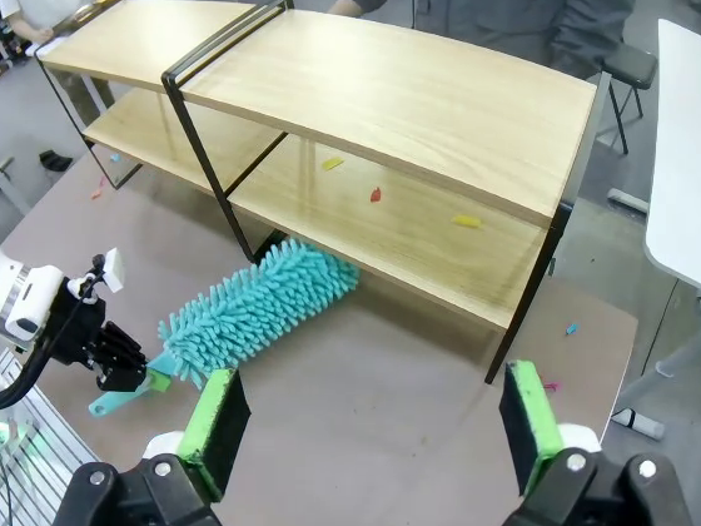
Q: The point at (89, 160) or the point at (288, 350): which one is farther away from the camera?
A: The point at (89, 160).
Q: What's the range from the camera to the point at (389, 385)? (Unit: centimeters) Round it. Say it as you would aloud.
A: Fifty-four centimetres.
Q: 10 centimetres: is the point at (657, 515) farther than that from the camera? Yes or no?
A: No.
